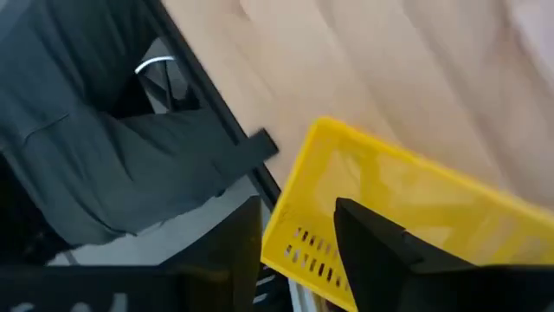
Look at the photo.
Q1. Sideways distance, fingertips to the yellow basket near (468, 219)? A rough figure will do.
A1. Maybe 13cm right.

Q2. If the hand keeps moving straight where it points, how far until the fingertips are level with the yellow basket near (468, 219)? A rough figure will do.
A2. 8cm.

